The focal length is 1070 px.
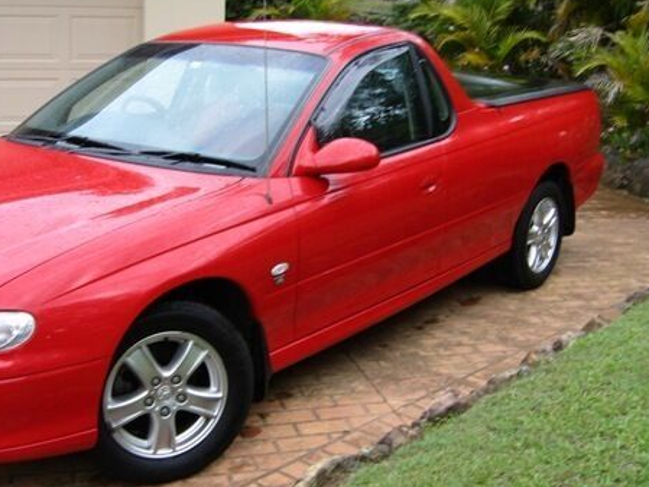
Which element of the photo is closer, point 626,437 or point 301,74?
point 626,437

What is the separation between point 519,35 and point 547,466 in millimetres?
8978

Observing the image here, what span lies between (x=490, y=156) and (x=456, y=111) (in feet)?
1.14

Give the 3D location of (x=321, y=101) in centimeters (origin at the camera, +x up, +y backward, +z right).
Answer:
(65, -490, -1)

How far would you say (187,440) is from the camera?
13.7ft

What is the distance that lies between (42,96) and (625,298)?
17.5 feet

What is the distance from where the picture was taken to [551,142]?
6678mm

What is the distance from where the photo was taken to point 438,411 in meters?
4.46

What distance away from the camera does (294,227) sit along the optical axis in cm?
453

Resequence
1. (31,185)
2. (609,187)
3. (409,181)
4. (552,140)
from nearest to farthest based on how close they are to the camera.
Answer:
(31,185) → (409,181) → (552,140) → (609,187)

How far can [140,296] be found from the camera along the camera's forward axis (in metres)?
3.84

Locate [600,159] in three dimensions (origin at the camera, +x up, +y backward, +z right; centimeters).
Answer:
(58, -749, 191)

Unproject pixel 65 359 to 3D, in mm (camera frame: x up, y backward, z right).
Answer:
(-396, -3654, -887)

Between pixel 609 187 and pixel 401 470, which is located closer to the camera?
pixel 401 470

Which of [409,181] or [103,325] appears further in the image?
[409,181]

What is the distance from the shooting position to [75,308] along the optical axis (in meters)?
3.67

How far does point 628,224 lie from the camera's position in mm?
8819

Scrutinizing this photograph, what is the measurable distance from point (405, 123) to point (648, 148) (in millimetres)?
5576

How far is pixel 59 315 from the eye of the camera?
3.63 meters

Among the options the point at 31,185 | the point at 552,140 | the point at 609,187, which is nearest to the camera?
the point at 31,185

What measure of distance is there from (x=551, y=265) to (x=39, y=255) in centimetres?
408

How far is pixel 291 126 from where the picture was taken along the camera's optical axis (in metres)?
4.74

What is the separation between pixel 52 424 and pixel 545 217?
158 inches
